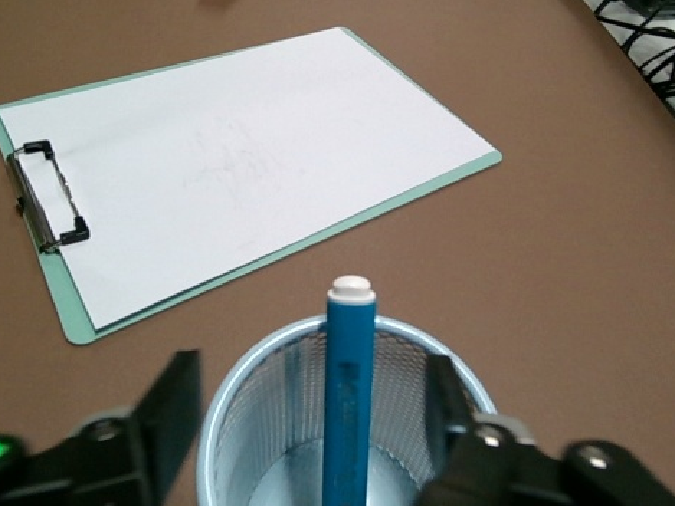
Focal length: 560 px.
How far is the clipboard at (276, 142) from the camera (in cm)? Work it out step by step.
Actual span ~ 30.6 cm
Edge pixels: (30, 230), (423, 90)
Apparent span = sqrt((423 - 30)**2 + (230 - 90)**2) = 417 px
Depth = focal length * actual span / apparent span = 560 * 30.6 / 417 = 41.1 cm
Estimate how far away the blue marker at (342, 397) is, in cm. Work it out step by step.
Actual span ~ 1.4 cm
Edge pixels: (325, 397), (372, 399)
Apparent span = sqrt((372 - 325)**2 + (399 - 397)**2) = 47 px
Depth = focal length * actual span / apparent span = 560 * 1.4 / 47 = 16.7 cm
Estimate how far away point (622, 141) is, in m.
0.45
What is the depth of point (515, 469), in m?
0.10
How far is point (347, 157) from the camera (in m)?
0.40
